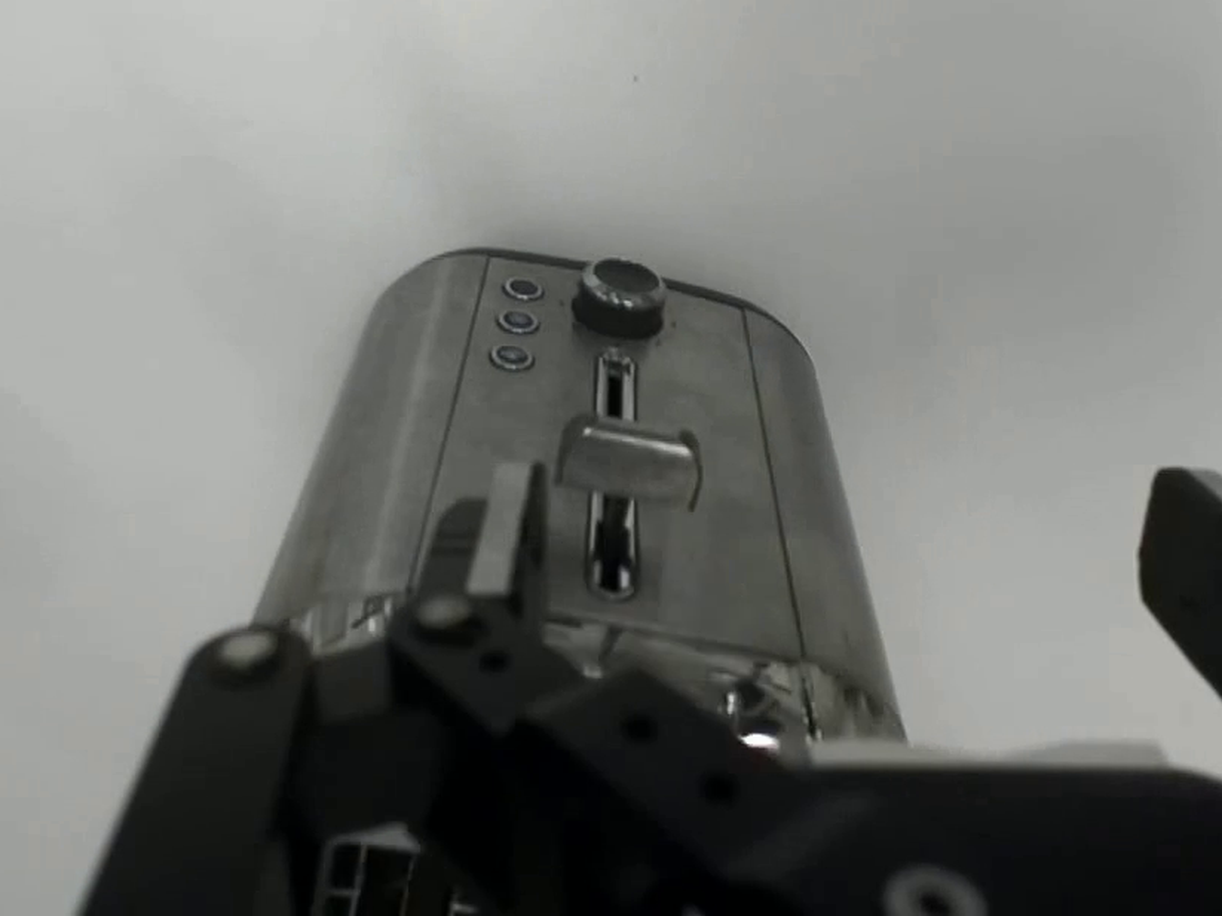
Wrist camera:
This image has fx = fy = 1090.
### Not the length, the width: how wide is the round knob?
2.5 centimeters.

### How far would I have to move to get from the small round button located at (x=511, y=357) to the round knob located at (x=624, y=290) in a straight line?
4.3 centimeters.

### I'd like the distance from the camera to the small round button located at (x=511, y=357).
29.8 centimeters.

